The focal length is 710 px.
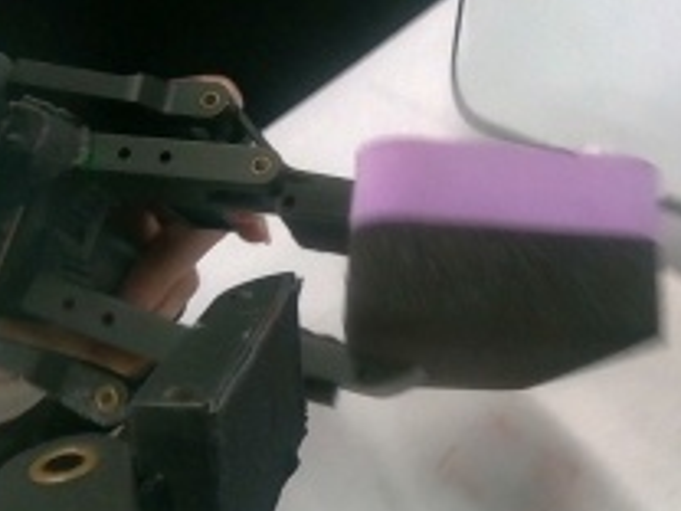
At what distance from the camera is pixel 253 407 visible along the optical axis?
0.081m

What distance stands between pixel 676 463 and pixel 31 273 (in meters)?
0.171

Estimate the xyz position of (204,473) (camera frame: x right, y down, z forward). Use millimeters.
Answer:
(-13, 21, 71)

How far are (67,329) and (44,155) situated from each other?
0.041m

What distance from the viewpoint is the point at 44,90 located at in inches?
7.42

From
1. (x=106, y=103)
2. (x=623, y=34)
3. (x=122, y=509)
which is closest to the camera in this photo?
(x=122, y=509)

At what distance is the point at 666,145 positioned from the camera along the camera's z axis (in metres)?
0.215

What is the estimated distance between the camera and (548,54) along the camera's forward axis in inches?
10.66

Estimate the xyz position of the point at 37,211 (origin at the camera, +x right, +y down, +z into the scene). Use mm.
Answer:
(-69, -10, 174)

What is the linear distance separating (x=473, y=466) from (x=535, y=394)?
31 millimetres

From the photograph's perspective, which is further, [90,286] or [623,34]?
[623,34]

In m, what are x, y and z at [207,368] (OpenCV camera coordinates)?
(-0.014, 0.012, 0.078)

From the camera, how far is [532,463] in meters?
0.209

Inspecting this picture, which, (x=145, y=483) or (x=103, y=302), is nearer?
(x=145, y=483)

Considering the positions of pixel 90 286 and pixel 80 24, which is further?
pixel 80 24

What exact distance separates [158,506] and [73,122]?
5.47 inches

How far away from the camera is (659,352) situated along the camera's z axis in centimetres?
21.0

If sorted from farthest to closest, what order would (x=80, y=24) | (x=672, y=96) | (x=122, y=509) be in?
(x=80, y=24) > (x=672, y=96) > (x=122, y=509)

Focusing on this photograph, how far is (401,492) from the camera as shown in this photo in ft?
0.757

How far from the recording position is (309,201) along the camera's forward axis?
0.578ft

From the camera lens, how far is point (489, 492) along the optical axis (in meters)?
0.211

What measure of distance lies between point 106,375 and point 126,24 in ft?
2.321
